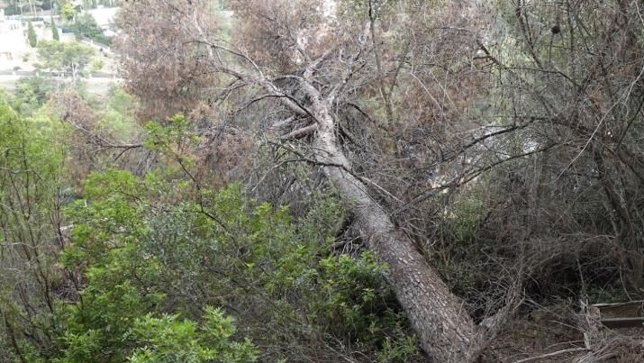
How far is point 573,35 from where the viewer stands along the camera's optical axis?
489 centimetres

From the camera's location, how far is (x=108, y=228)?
497 cm

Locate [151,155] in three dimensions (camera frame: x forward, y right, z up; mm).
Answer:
(8463, -2426, 372)

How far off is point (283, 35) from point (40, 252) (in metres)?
7.09

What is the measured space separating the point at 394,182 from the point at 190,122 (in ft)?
14.7

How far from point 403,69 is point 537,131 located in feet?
12.2

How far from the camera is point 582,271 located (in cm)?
571

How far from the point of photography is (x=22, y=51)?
96.3 feet

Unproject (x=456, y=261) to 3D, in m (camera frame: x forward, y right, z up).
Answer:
(6.24, 1.35, -0.81)

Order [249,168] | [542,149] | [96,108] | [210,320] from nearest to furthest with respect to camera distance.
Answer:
1. [210,320]
2. [542,149]
3. [249,168]
4. [96,108]

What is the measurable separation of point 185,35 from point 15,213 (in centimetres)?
695

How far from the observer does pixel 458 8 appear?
28.4 feet

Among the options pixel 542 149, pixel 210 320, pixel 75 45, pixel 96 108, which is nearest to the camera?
pixel 210 320

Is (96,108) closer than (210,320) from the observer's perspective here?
No

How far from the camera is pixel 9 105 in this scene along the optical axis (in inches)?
219

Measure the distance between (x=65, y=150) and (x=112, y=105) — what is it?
45.5 feet

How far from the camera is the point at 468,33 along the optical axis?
6212mm

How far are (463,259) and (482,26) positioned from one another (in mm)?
2782

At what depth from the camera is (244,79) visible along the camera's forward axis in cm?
873

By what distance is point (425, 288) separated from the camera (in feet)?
17.9

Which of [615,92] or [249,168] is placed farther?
[249,168]

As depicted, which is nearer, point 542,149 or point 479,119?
point 542,149

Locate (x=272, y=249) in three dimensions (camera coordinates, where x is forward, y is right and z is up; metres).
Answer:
(5.24, -0.43, -0.60)
